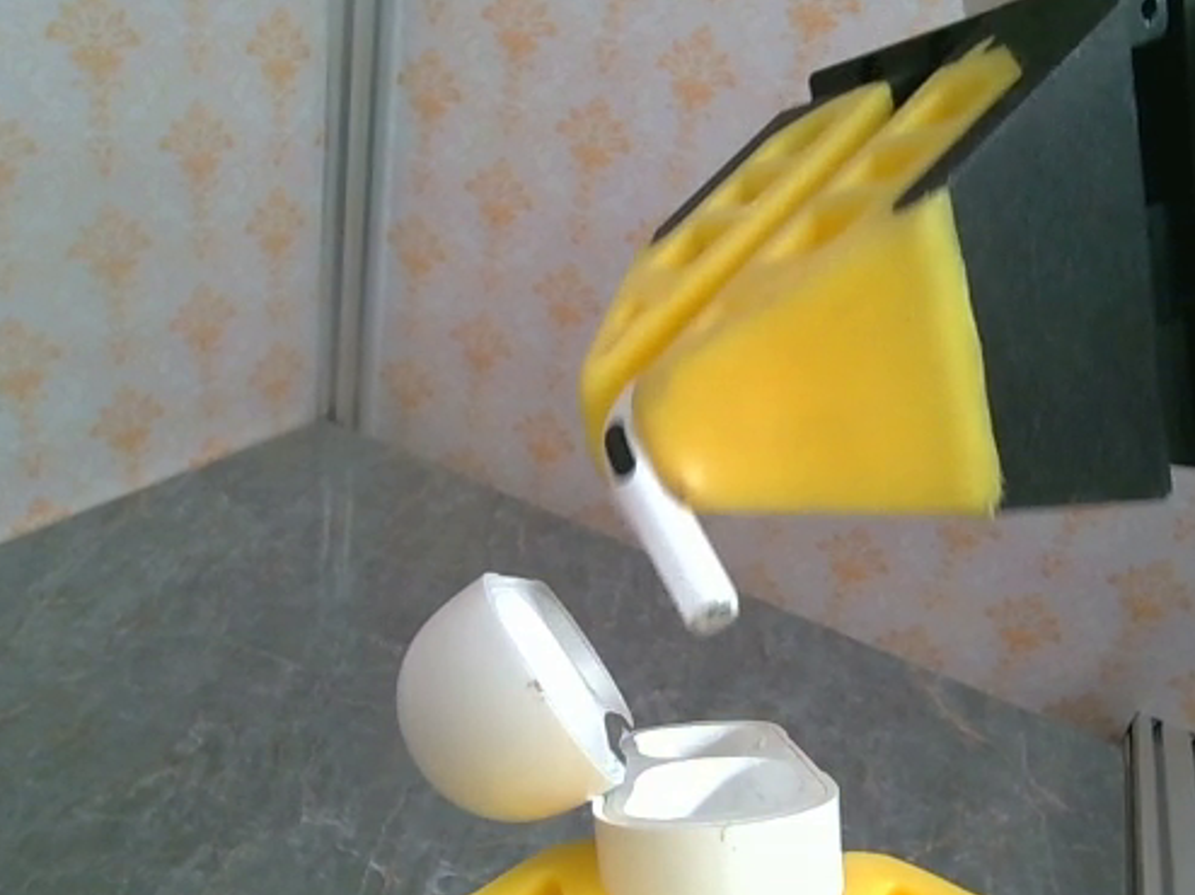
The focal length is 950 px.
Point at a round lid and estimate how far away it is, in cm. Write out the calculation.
Pixel: (514, 705)
Edge pixels: (441, 610), (572, 807)
Apparent size = sqrt((572 - 441)**2 + (807 - 610)**2) = 237 px
Physical size ~ 1.9 cm
Distance from the camera = focal length * physical size / apparent size = 950 * 1.9 / 237 = 7.6 cm
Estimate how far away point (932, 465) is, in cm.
10.2
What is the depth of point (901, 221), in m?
0.093
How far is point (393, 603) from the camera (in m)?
0.627
